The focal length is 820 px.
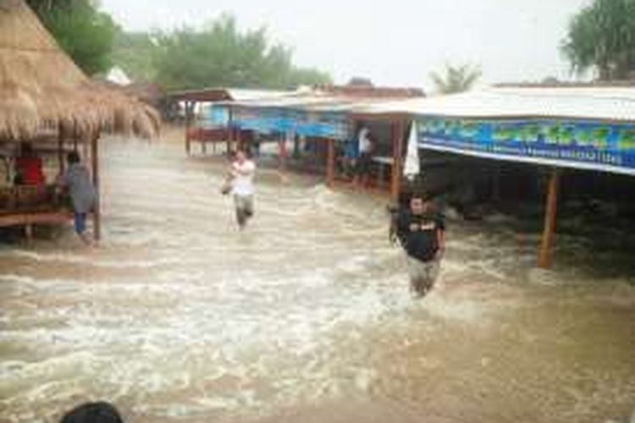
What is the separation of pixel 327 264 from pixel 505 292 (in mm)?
2980

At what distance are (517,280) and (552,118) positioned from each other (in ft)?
8.58

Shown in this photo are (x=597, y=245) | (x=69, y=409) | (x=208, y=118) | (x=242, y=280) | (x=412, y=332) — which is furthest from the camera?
(x=208, y=118)

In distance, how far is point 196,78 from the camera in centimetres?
4925

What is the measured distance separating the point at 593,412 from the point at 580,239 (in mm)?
9784

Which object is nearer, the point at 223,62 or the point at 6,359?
the point at 6,359

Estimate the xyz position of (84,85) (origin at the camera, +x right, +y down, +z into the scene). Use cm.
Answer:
(-391, -211, 1368)

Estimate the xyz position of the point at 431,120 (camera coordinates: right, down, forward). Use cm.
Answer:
(228, -182, 1634)

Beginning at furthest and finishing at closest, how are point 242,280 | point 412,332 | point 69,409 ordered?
point 242,280 > point 412,332 > point 69,409

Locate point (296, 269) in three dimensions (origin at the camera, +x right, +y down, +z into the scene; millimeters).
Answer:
(-332, 929, 13078)

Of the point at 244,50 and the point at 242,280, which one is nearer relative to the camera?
the point at 242,280

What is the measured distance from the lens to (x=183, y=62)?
162ft

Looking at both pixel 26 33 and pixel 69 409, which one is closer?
pixel 69 409

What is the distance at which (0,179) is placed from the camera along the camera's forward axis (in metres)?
16.5

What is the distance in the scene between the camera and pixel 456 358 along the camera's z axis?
360 inches

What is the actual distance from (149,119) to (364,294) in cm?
502

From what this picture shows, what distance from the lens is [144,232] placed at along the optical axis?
49.4 ft

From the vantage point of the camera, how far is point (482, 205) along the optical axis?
816 inches

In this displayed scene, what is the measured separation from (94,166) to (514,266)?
736 cm

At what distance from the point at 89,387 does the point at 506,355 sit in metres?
4.61

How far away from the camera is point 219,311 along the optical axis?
34.4 ft

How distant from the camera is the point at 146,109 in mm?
14016

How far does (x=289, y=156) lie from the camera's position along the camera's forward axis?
3031 centimetres
